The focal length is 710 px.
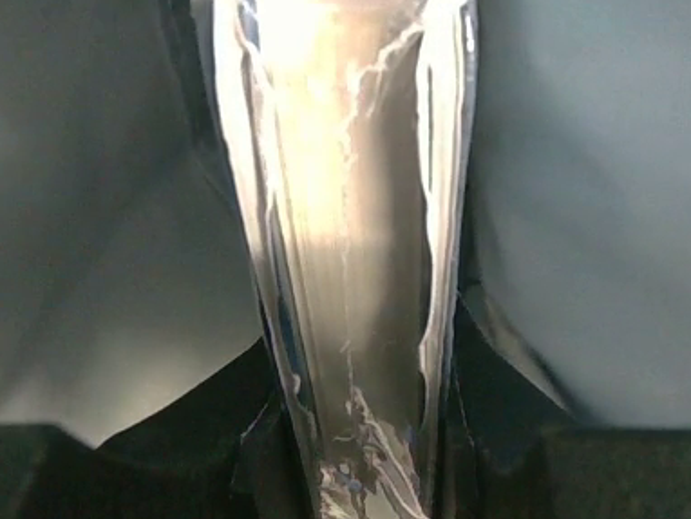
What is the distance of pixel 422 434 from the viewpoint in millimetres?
89

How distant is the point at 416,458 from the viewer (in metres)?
0.091

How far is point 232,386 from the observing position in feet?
0.311

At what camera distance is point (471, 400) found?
0.288 feet

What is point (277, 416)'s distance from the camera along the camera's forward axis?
8.5 centimetres

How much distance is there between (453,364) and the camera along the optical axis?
0.324 ft

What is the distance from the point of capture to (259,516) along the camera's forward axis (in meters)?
0.065

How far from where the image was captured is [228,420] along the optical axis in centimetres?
8.4
